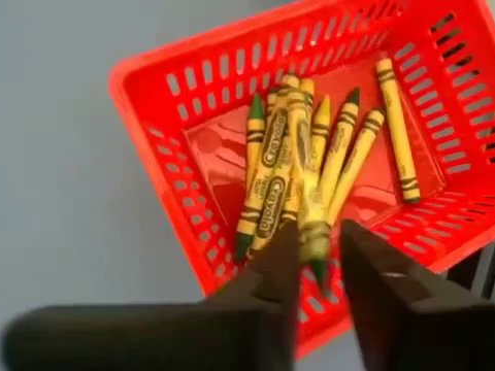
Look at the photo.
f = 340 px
Suppose the wrist-camera picture is spun 180 degrees. Of the yellow crayon @ (385, 65) or the green-yellow crayon @ (268, 158), which ends up closer to the image's bottom?
the yellow crayon
After a quarter turn to the left, which edge would the yellow crayon @ (385, 65) be closer to, the bottom or top?
top
Working rightmost-first in the camera view, which should be grasped before the other, the green-yellow crayon @ (268, 158) or the yellow crayon @ (385, 65)?
the yellow crayon
